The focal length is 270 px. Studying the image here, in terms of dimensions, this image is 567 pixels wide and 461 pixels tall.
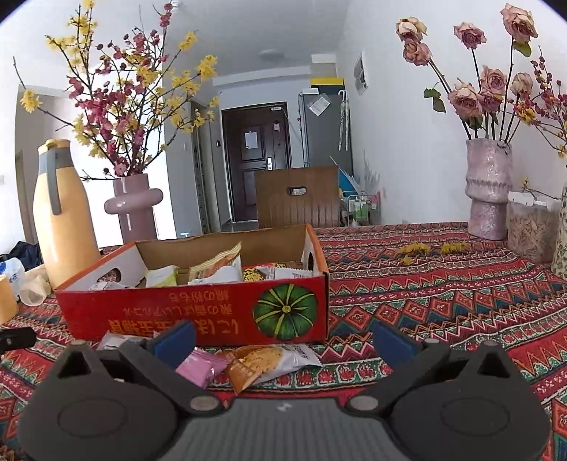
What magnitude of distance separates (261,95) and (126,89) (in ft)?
13.887

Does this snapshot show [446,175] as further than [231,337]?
Yes

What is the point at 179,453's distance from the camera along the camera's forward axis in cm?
3.4

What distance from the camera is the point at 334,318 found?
0.941ft

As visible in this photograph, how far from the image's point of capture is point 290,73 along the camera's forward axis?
3.924 meters

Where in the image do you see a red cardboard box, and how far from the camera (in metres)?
[211, 310], 0.232 metres

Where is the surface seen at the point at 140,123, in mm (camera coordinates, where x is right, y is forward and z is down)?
(-327, 534, -254)

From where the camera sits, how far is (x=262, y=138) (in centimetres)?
464.1

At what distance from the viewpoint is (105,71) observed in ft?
1.473

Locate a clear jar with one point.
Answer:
[532,229]

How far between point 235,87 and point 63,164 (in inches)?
174.04

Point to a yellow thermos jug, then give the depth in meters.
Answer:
(62, 222), 0.395 meters

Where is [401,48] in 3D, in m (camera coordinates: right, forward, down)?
(0.626, 1.132, -1.004)

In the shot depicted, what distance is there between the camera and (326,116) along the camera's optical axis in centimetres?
289.0

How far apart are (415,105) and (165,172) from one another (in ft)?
7.945

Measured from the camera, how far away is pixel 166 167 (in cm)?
266.6

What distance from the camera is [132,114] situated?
0.496m

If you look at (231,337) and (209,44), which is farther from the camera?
(209,44)

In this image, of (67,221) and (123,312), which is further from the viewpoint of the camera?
(67,221)

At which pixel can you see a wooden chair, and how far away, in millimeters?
(297,200), 1240 millimeters

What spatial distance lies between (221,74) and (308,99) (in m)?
2.084
